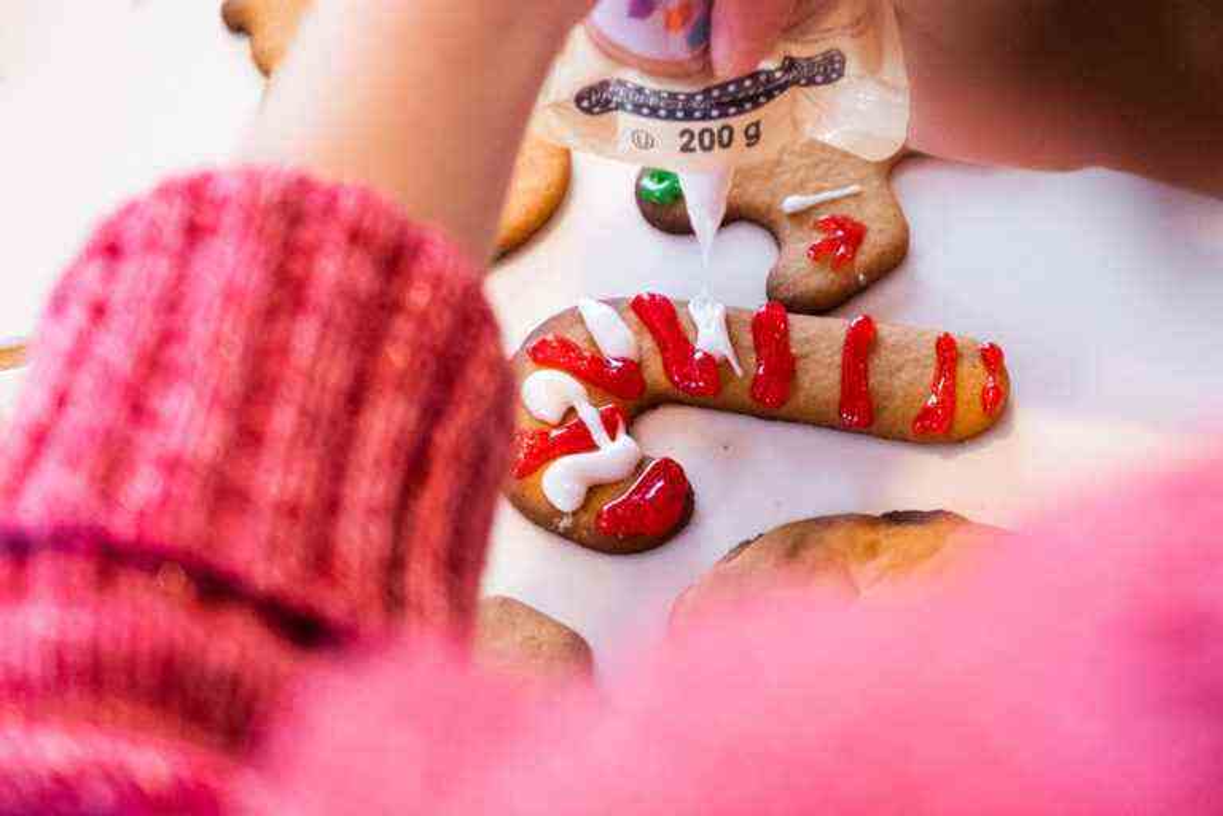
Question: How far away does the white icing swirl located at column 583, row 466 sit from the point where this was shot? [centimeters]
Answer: 36.2 cm

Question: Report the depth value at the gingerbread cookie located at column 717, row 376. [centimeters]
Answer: 37.3 cm

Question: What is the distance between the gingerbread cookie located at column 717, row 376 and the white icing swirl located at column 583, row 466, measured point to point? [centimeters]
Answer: 3.4 cm

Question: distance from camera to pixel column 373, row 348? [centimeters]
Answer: 23.2 cm

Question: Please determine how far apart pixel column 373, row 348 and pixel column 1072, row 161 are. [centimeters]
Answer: 21.7 cm

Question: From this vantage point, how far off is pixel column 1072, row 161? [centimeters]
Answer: 39.8 cm

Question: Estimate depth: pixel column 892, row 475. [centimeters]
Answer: 36.7 cm

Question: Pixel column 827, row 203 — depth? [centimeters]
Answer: 39.7 cm

